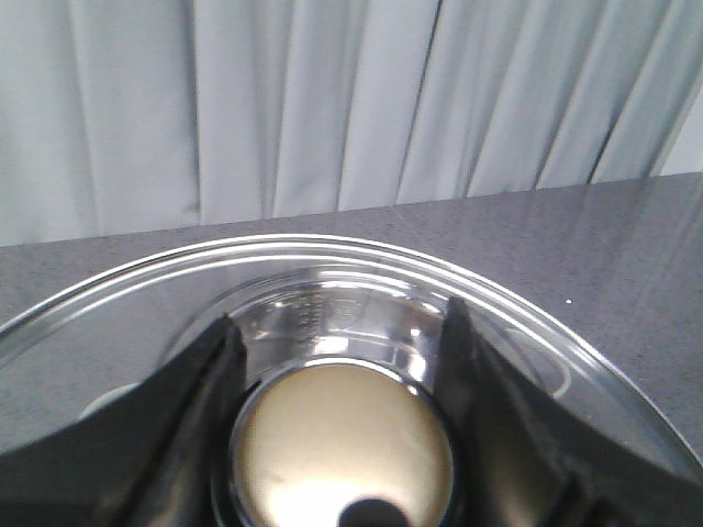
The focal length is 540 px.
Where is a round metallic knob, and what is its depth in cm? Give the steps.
Location: (337, 434)
Opposite edges: (233, 442), (448, 442)
Apparent size = 448 - 233 = 215 px
True size: about 3.9 cm
Depth = focal length * true size / apparent size = 540 * 3.9 / 215 = 9.8 cm
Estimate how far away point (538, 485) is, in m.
0.075
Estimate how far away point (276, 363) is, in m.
0.191
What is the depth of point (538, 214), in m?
0.823
